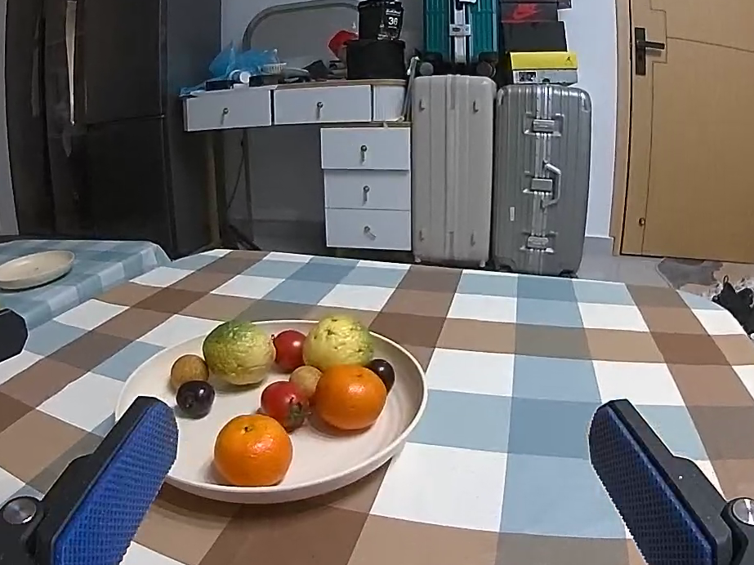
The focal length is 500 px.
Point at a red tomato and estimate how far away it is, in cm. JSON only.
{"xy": [280, 402], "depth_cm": 29.0}
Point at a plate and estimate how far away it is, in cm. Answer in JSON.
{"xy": [44, 266], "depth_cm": 86.1}
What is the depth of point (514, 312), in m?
0.480
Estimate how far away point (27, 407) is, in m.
0.298
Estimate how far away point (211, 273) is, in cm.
60.2
